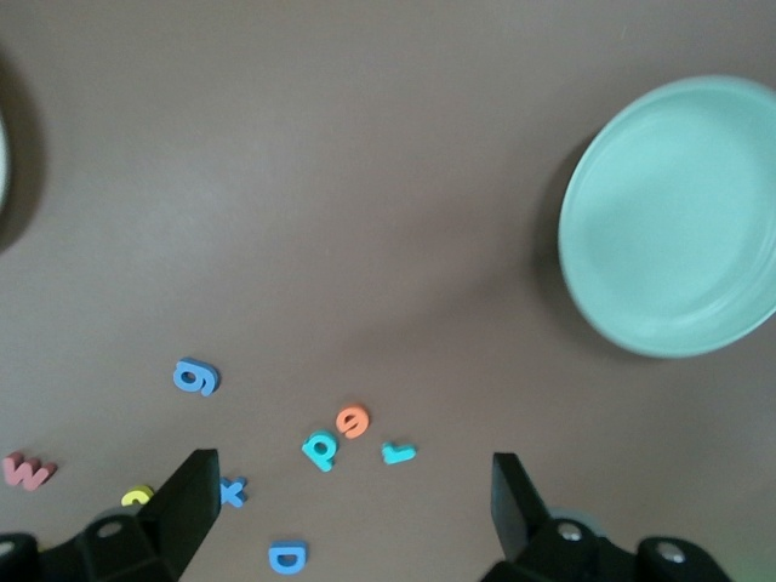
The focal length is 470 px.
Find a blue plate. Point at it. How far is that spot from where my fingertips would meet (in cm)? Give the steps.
Where the fingertips would meet: at (360, 463), depth ≈ 16.4 cm
Blue plate: at (667, 237), depth ≈ 36.1 cm
Forward = object depth - fingertip depth = 36.1 - 16.4 = 19.7 cm
Right of the fingertips ≈ 22.5 cm
Down from the fingertips ≈ -10.3 cm
Distance = √(forward² + right² + down²) = √(19.7² + 22.5² + (-10.3)²) = 31.6 cm
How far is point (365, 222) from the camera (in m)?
0.36
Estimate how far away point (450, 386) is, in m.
0.39
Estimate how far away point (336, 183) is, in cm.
34.9
